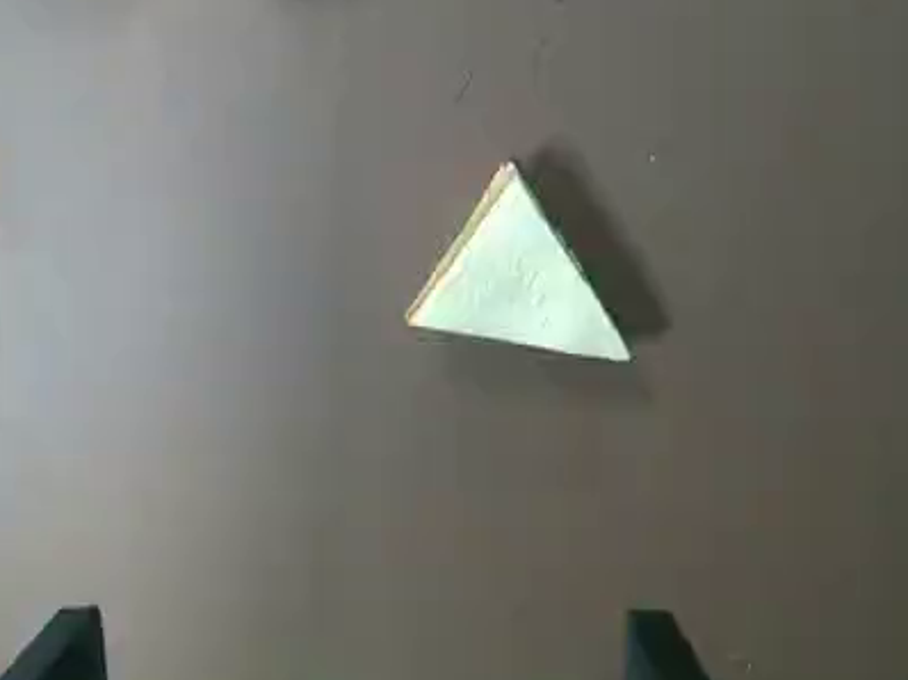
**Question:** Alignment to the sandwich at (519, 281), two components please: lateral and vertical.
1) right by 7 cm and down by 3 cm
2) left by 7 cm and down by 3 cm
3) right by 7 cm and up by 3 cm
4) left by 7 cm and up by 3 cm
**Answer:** 3)

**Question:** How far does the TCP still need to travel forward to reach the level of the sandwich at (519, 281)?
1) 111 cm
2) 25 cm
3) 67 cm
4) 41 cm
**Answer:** 4)

